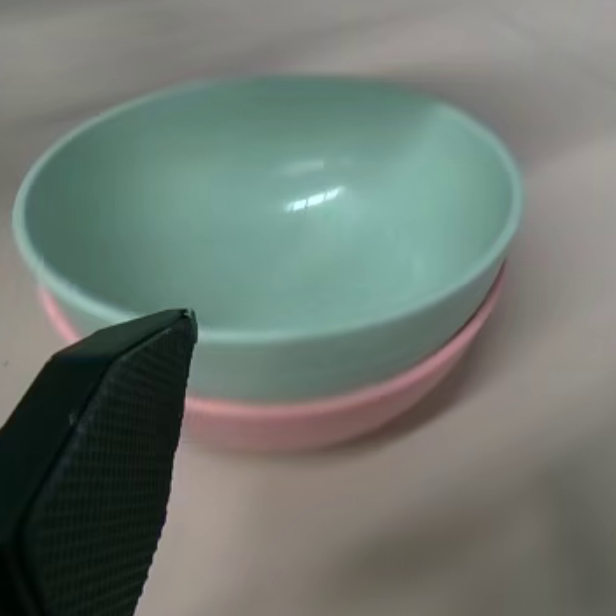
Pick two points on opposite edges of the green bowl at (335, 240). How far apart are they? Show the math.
Physical size ≈ 12.1 cm
Edges: (18, 240), (510, 240)
Size in pixels = 510 - 18 = 492 px
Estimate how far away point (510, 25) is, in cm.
41.5
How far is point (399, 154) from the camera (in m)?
0.243
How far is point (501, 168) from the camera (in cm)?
21.0
